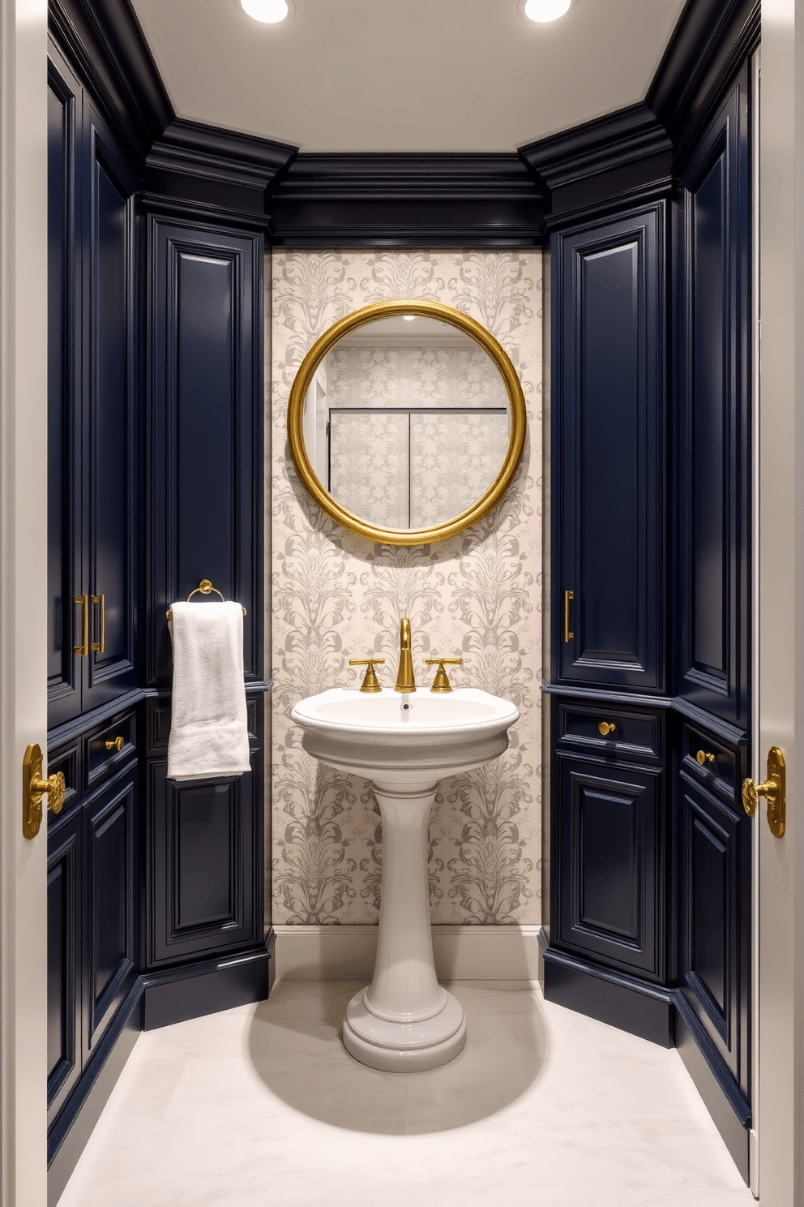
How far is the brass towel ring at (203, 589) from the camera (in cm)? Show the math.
Edge pixels: (166, 616), (246, 609)
Physical size ≈ 22.8 cm
Size in pixels = √((246 − 166)² + (616 − 609)²) = 80 px
Focal length ≈ 770 px
Distance = focal length × physical size / size in pixels = 770 × 22.8 / 80 = 219.4 cm
